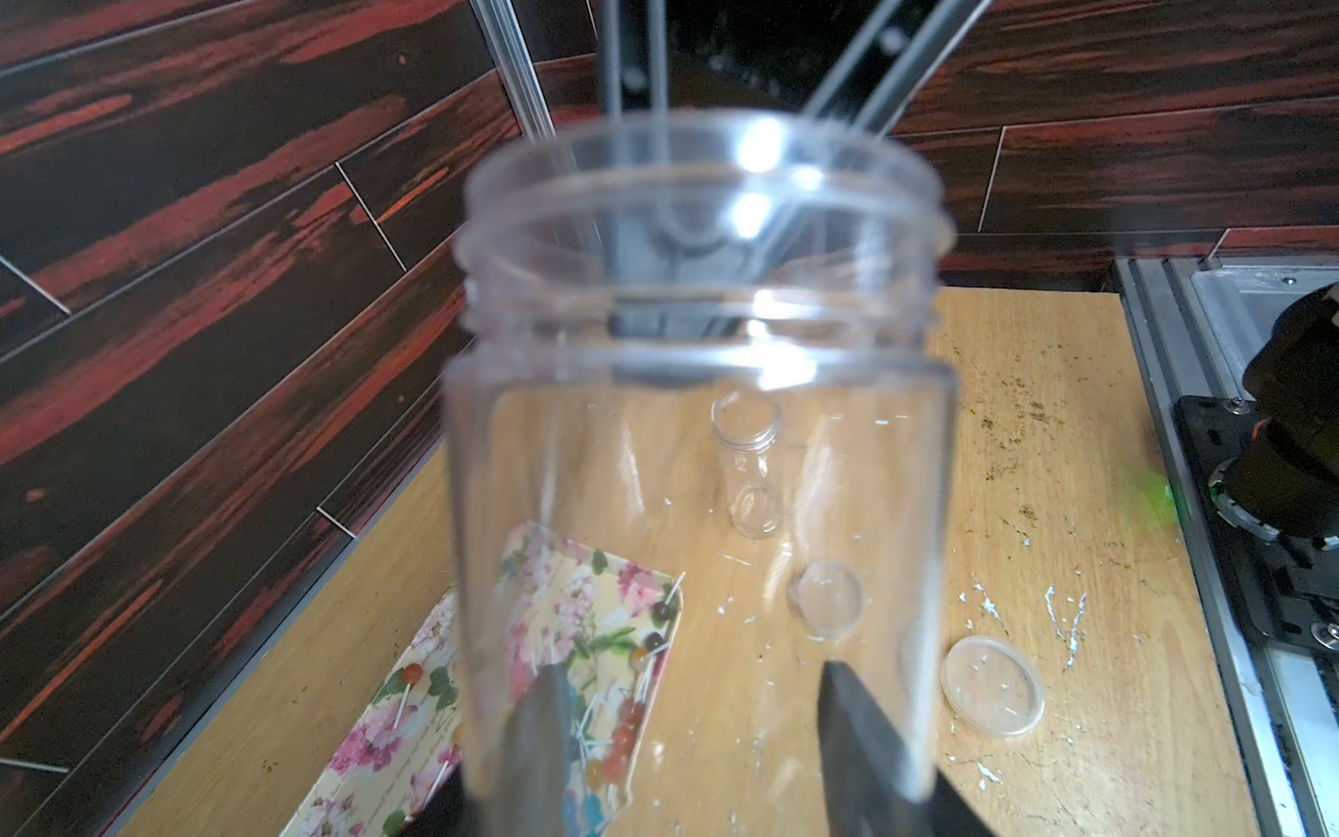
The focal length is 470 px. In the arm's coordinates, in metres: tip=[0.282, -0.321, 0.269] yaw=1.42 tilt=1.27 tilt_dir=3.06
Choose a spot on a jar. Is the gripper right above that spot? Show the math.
Jar: pixel (694, 436)
Where the gripper would land: (686, 689)
Gap right in the image ≈ 0.011 m
Gap up in the image ≈ 0.023 m
Image right, in the arm's axes = (cos(yaw), sin(yaw)) = (cos(1.42), sin(1.42)) = (0.150, 0.989)
Image up, in the arm's axes = (-sin(yaw), cos(yaw)) = (-0.989, 0.150)
Move = gap right * image right + gap up * image up = 0.011 * (0.150, 0.989) + 0.023 * (-0.989, 0.150) = (-0.021, 0.014) m
New position = tip + move = (0.282, -0.321) + (-0.021, 0.014) = (0.261, -0.307) m
Distance to move = sqrt((-0.021)^2 + 0.014^2) = 0.025 m
Lined up (within 0.02 m)? 0.025 >= 0.02, so no
